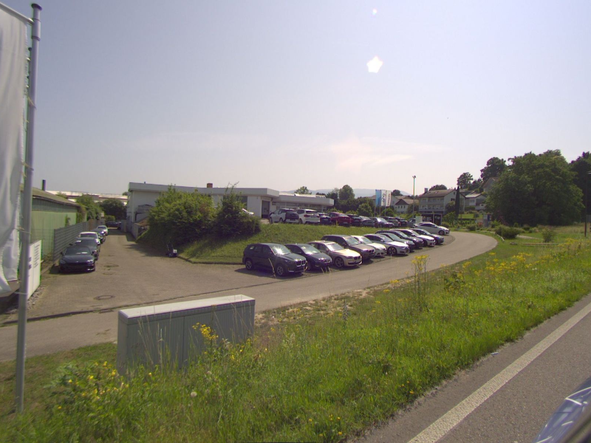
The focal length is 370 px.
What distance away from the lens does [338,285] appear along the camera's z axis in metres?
17.9

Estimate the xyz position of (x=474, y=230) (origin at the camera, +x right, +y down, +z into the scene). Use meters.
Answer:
(26.75, 1.32, 55.85)

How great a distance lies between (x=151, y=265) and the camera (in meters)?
23.8

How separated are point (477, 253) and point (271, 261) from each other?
60.5 feet

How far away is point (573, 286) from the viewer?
776 cm

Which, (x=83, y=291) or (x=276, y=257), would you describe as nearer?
(x=83, y=291)

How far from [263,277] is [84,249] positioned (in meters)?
11.9

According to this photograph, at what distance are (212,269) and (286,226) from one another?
33.5 ft

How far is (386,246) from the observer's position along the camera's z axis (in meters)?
29.1

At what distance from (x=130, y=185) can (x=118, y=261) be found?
132 feet

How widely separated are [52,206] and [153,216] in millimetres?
9672

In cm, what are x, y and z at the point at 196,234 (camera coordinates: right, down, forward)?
(-836, 109, 3076)

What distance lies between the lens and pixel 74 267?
65.7ft

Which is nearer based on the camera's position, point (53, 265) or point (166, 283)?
point (166, 283)

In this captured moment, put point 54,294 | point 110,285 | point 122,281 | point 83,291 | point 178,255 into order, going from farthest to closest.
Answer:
point 178,255 > point 122,281 > point 110,285 > point 83,291 > point 54,294

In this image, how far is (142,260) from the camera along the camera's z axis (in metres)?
26.2

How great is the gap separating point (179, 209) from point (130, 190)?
41956 millimetres

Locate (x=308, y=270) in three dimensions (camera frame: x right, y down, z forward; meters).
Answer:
(0.76, 2.93, 22.71)

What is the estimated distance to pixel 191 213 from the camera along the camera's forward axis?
3191 centimetres

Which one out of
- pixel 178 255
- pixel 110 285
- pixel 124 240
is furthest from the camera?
pixel 124 240

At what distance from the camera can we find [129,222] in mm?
67982

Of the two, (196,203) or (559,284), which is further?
(196,203)

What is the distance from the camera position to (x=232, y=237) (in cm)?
2925
